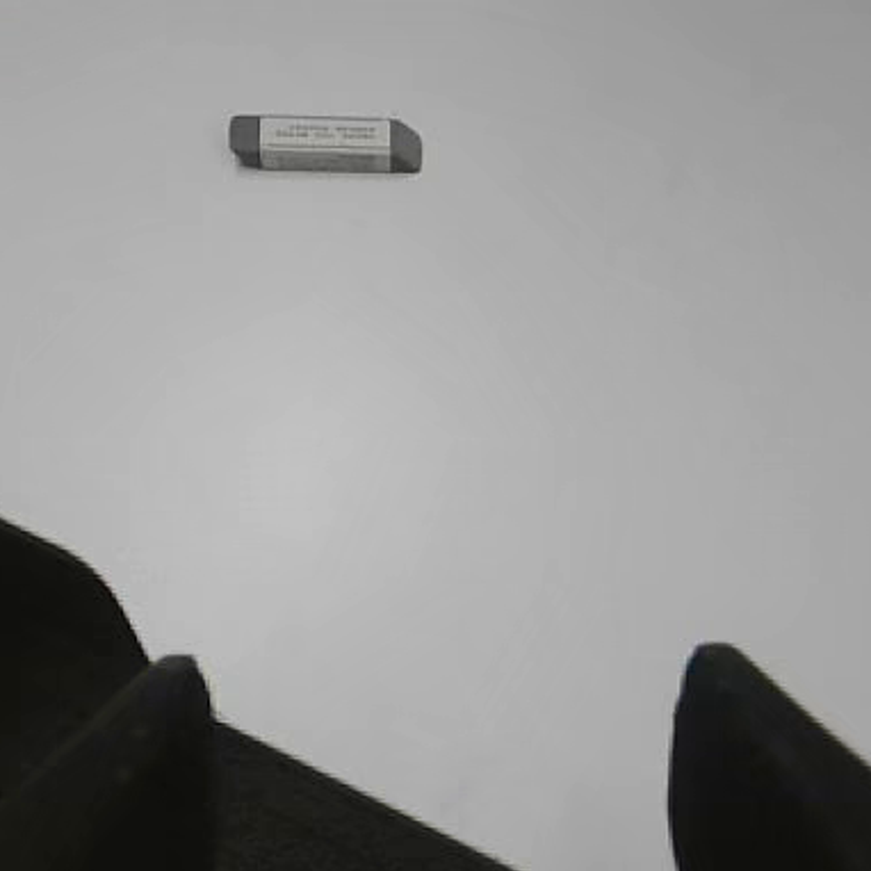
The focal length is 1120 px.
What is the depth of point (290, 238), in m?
0.372
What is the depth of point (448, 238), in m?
0.376
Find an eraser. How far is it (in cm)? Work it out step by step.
Position in the image: (327, 142)
Endpoints: (228, 143), (420, 147)
Span in the image = sqrt((420 - 228)^2 + (147 - 143)^2) = 192 px
True span: about 6.4 cm
Depth = focal length * true span / span in the image = 1120 * 6.4 / 192 = 37.3 cm
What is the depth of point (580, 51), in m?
0.408
